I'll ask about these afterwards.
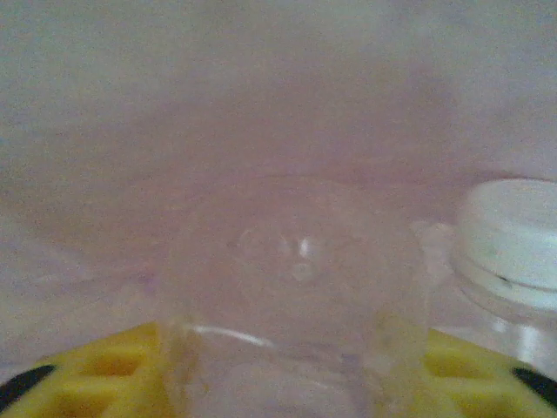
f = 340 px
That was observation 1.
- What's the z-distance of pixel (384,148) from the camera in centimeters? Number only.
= 21.1
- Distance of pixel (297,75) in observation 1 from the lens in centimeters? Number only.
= 22.2
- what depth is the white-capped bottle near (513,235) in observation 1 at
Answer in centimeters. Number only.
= 18.6
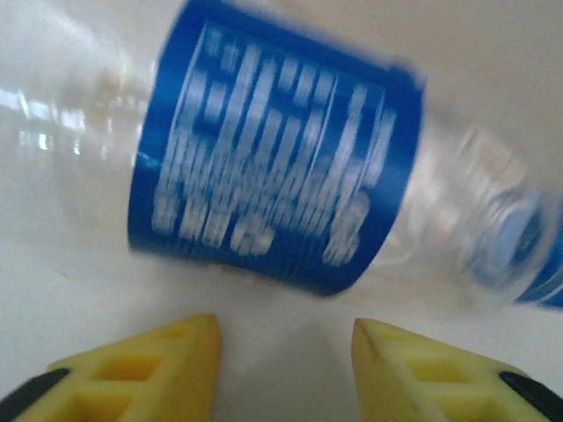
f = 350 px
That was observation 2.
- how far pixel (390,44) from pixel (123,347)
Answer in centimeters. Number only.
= 15.5
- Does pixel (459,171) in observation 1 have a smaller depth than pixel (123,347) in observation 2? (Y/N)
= N
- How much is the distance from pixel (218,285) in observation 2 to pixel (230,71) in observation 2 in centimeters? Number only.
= 6.0
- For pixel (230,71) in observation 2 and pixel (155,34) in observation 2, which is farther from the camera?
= pixel (155,34) in observation 2
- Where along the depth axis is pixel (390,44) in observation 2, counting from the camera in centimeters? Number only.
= 15.3
